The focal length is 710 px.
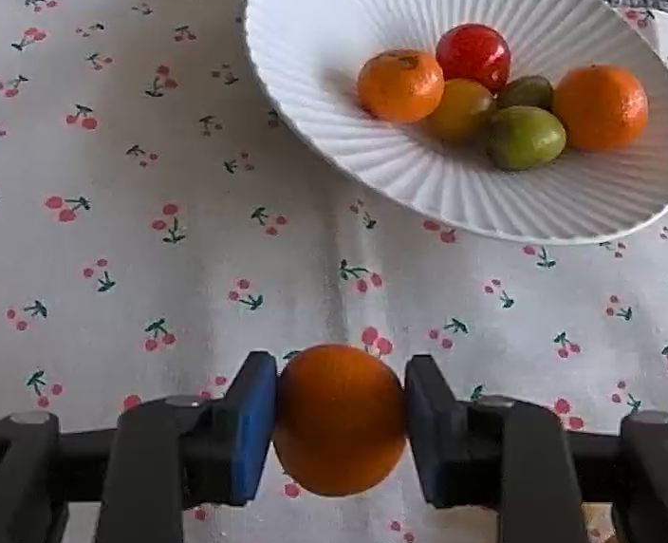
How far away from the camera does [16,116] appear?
0.28 m

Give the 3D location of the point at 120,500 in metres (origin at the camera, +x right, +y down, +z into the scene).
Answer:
(-0.024, 0.027, 0.076)

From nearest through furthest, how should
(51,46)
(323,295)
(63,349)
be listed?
(63,349)
(323,295)
(51,46)

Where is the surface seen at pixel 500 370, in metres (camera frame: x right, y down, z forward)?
(0.061, 0.037, 0.254)

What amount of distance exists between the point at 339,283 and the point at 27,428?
0.571 feet

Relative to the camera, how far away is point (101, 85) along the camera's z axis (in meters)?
0.29

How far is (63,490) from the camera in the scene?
9.0 centimetres

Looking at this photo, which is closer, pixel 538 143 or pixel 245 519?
pixel 245 519

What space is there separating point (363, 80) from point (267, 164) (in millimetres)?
53

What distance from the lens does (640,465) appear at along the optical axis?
82 mm

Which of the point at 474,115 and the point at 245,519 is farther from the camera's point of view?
the point at 474,115

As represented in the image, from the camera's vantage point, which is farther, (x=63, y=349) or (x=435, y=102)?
(x=435, y=102)

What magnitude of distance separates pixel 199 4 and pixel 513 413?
0.980ft

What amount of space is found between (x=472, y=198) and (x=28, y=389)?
17.6 cm

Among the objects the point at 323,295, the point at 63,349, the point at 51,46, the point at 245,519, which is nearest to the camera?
the point at 245,519

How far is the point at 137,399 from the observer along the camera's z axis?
0.729 ft

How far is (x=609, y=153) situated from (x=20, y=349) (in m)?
0.26

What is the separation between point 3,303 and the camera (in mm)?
231

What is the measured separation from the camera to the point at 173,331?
0.24m

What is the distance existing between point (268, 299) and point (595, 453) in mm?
166

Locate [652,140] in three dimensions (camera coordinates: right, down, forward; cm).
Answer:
(14.7, -5.8, 29.9)

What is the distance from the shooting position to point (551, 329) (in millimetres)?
268

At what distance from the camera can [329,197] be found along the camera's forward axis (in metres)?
0.28
